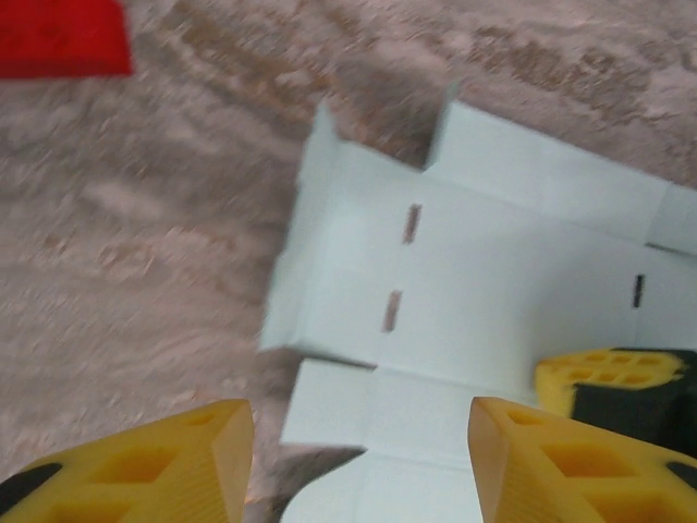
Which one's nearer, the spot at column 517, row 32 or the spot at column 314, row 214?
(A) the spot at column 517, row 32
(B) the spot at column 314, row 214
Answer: B
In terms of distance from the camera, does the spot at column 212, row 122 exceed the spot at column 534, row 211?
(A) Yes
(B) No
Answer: B
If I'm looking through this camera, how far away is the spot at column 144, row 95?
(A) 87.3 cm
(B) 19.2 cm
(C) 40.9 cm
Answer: B
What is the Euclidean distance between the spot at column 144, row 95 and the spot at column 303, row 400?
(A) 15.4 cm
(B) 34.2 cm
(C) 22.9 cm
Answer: A
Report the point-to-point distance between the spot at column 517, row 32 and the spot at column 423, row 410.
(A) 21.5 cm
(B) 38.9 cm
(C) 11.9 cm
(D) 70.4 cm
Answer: A
